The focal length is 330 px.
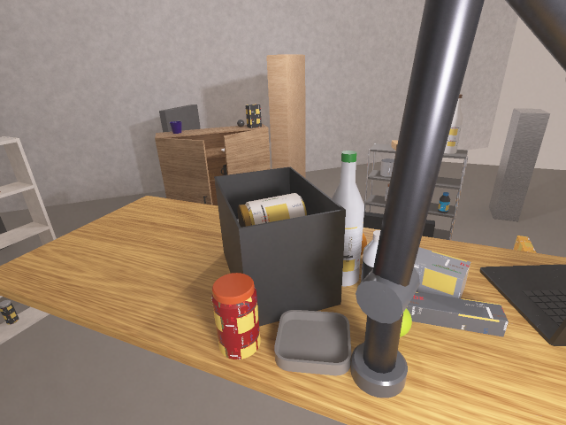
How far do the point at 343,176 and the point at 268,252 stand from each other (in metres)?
0.225

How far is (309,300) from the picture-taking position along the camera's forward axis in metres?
0.656

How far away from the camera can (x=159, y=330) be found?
0.638 meters

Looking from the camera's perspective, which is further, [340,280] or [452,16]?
[340,280]

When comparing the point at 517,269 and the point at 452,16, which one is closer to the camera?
the point at 452,16

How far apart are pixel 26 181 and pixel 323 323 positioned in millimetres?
1973

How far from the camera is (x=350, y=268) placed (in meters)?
0.726

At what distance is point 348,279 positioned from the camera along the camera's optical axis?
2.418 feet

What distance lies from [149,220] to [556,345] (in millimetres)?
1090

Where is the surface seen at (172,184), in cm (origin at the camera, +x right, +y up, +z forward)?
(-81.0, 20.3, 237.5)

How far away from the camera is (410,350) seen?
1.888 feet

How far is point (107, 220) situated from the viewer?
43.68 inches

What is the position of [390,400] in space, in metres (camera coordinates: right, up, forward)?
(0.162, -0.284, 0.492)

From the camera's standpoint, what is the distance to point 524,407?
1.558 ft

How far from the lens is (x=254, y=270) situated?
585mm

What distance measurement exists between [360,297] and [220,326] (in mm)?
241

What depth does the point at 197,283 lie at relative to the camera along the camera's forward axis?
772 mm

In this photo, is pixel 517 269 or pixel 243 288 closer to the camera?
pixel 243 288

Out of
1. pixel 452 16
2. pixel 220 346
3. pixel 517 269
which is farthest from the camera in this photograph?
pixel 517 269

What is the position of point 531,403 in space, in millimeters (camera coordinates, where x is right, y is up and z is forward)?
(366, -282, 481)

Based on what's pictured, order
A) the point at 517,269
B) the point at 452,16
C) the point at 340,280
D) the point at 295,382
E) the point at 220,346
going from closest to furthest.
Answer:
the point at 452,16, the point at 295,382, the point at 220,346, the point at 340,280, the point at 517,269

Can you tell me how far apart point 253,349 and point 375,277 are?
268 mm

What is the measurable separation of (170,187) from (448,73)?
2.307m
